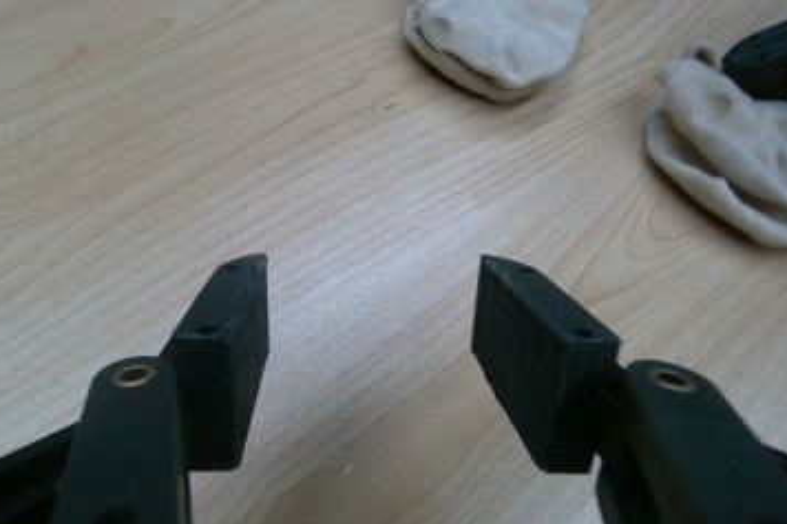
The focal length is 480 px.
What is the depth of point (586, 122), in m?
0.204
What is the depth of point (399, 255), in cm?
16.5
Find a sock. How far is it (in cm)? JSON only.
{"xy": [498, 43], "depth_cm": 19.3}
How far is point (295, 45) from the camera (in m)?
0.229
